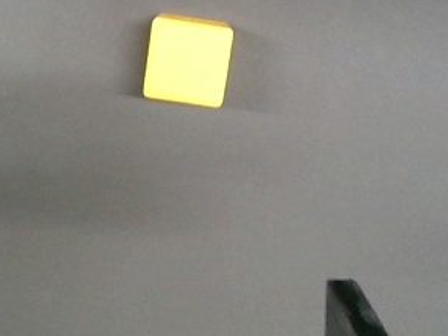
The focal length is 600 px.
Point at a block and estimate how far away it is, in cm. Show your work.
Position in the image: (191, 49)
Opposite edges: (182, 101), (194, 18)
Apparent size = √((194 − 182)² + (101 − 18)²) = 84 px
Physical size ≈ 5.2 cm
Depth = focal length × physical size ÷ apparent size = 600 × 5.2 ÷ 84 = 37.1 cm
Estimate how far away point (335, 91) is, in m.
0.418
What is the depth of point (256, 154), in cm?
42.7
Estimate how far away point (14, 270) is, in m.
0.447
